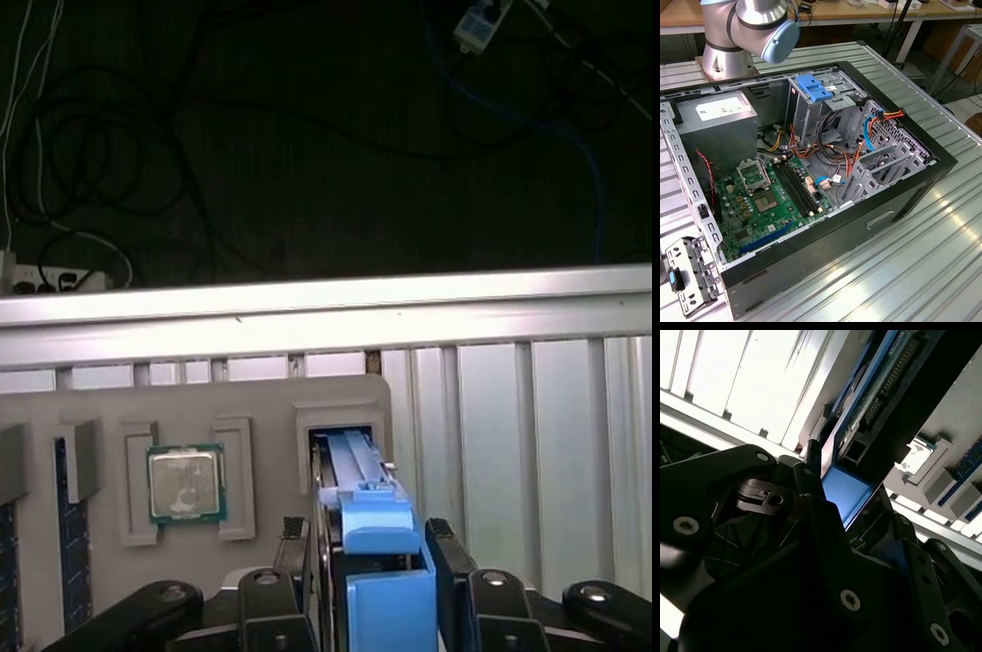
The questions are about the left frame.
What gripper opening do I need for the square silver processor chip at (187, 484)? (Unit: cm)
Around 3.6 cm across.
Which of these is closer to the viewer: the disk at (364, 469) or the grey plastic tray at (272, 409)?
Looks like the disk.
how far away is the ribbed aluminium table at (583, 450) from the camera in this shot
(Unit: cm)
Around 28.5 cm.
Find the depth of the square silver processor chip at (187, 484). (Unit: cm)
I'd say 25.6 cm.
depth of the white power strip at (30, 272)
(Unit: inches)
Estimated at 42.3 in.
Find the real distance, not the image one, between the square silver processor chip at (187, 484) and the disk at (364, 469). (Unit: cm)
roughly 11.6 cm
